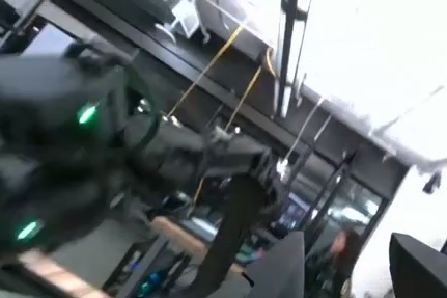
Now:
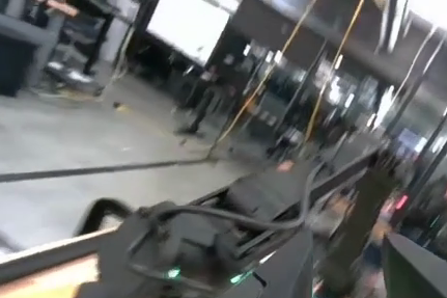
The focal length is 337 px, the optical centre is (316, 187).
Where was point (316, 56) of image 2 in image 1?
[213, 116]
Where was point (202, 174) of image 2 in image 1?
hidden
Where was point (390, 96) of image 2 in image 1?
[283, 159]
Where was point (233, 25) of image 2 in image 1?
hidden
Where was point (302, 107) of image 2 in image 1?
hidden
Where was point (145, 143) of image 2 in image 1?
out of view
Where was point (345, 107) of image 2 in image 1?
hidden
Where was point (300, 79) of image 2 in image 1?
hidden
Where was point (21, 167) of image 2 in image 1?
out of view
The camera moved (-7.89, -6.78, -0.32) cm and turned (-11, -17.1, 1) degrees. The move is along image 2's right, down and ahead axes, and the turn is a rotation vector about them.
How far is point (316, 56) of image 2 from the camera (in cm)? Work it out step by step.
Same point in image 1: (213, 116)
Lens distortion: small
Corrected for the turn = (213, 116) rotated by (11, 17.1, -1) degrees = (312, 50)
Parallax in y = 50 - 56 = -6 px, too small to triangulate
Depth by eye ≈ 457.4 cm
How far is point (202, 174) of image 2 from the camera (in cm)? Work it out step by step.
Same point in image 1: hidden, so can't triangulate
Depth by eye ≈ 348.5 cm
